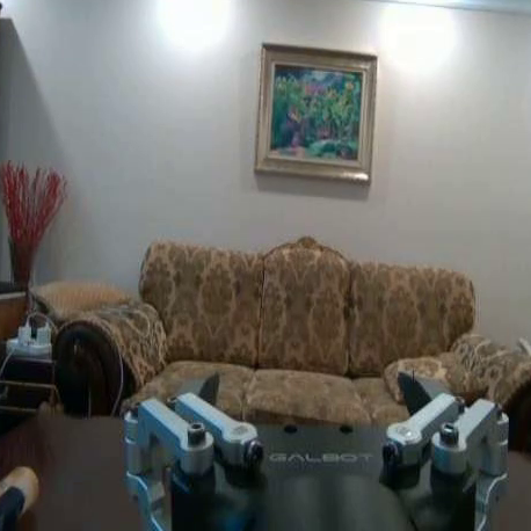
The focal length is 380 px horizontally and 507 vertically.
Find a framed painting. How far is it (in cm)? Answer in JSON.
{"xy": [318, 93], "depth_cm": 256.9}
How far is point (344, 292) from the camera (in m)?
2.297
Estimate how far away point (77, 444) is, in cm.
106.7
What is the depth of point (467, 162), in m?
2.585
